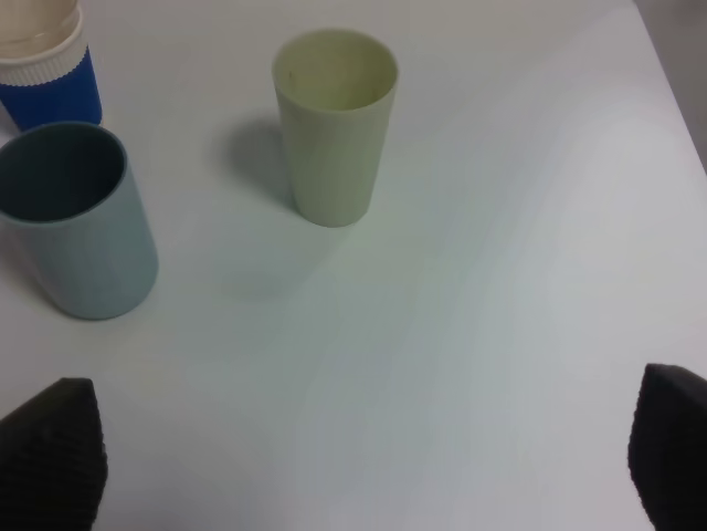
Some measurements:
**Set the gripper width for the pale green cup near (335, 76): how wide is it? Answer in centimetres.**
I'd estimate 5.9 cm.

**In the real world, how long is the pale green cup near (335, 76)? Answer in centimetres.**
It's about 12.1 cm long.

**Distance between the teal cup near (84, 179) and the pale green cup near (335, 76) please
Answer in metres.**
0.161 m or so.

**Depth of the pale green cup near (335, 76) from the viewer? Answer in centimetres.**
That's 41.4 cm.

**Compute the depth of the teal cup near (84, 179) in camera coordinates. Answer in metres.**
Maybe 0.385 m.

